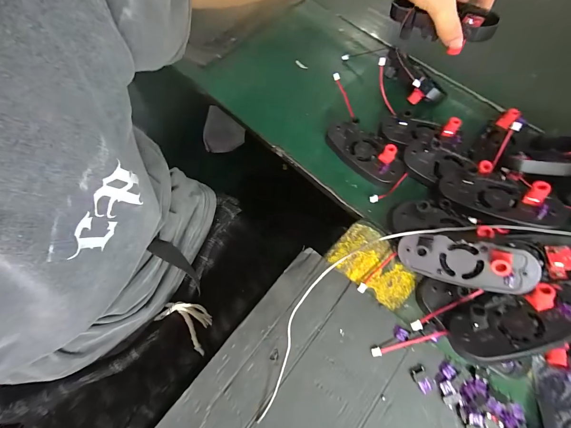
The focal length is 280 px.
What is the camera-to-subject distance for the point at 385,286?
319 mm

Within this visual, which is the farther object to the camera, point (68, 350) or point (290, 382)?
point (68, 350)

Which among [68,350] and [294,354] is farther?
[68,350]

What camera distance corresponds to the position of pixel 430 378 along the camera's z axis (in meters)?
0.277

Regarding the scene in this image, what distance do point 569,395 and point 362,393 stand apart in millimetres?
179

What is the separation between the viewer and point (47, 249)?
0.617ft

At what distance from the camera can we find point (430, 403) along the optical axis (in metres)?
0.268

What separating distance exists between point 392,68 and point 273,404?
18.74 inches

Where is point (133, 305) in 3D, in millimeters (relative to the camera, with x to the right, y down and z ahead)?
(-186, 111, 347)

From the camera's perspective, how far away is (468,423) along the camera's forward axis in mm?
256

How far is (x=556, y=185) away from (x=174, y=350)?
0.512 m

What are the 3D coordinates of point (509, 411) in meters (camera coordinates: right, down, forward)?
(0.203, 0.179, 0.258)

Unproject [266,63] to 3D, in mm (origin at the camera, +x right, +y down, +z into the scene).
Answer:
(-32, -249, 472)

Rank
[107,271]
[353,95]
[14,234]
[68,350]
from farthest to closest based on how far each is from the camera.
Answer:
[353,95] → [68,350] → [107,271] → [14,234]

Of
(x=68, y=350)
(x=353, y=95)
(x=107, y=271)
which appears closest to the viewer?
(x=107, y=271)

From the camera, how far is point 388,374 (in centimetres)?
27.8

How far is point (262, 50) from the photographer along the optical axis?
18.97 inches

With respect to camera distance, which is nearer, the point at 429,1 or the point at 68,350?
the point at 429,1

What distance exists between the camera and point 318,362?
286mm

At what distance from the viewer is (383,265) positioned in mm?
324

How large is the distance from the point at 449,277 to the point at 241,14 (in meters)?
0.532

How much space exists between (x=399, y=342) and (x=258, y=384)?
0.481 feet

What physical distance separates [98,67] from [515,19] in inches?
33.74
